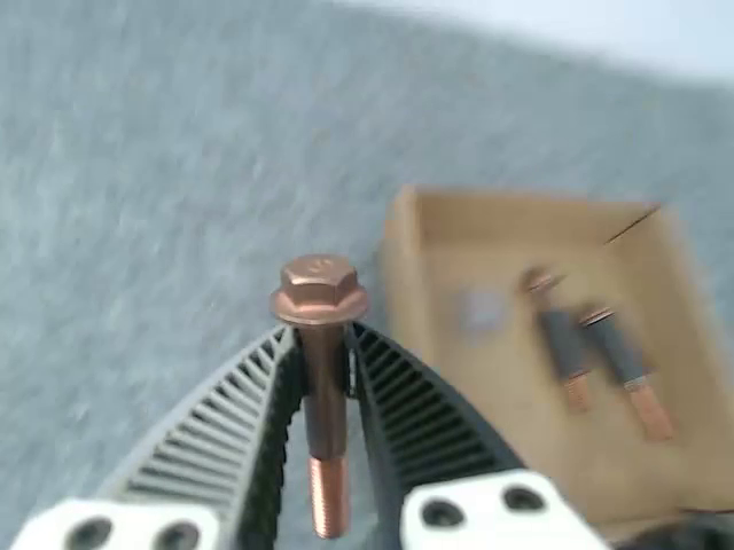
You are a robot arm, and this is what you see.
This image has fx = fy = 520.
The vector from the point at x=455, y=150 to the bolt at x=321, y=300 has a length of 26 cm.
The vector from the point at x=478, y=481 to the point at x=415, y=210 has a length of 20 cm.
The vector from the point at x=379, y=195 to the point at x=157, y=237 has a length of 13 cm.
